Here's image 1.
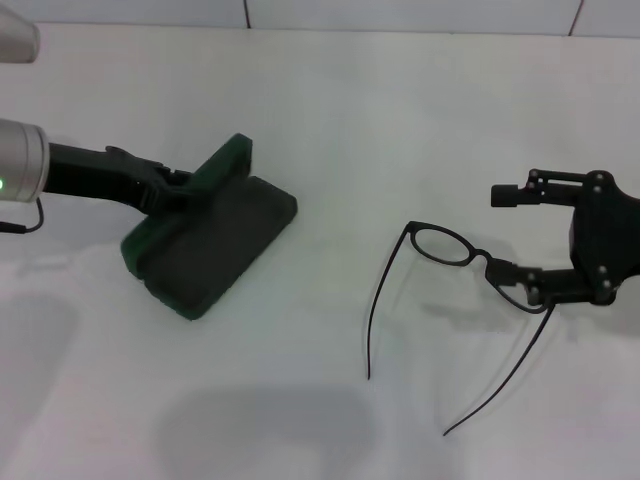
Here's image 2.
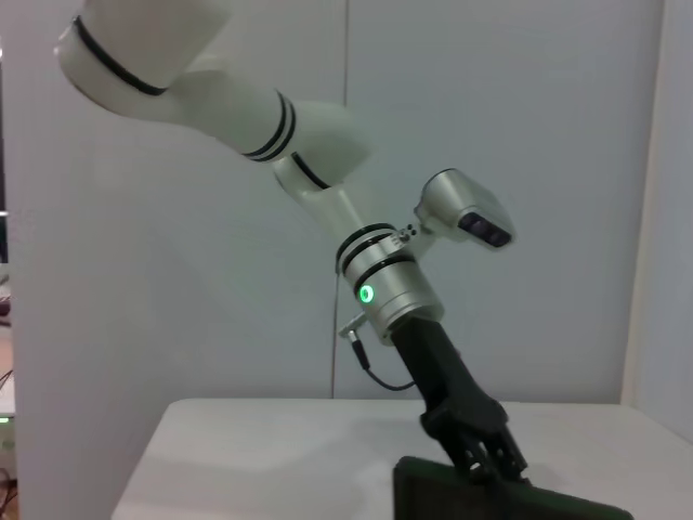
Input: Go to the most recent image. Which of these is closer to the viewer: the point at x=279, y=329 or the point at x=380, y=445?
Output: the point at x=380, y=445
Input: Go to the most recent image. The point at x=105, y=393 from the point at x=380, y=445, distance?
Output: about 13.5 inches
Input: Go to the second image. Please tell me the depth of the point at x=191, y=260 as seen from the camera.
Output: about 29.8 inches
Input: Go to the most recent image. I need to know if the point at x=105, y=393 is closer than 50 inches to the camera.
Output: yes
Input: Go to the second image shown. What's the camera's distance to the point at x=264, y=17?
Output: about 28.4 inches
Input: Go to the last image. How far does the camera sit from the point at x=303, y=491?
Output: about 22.1 inches
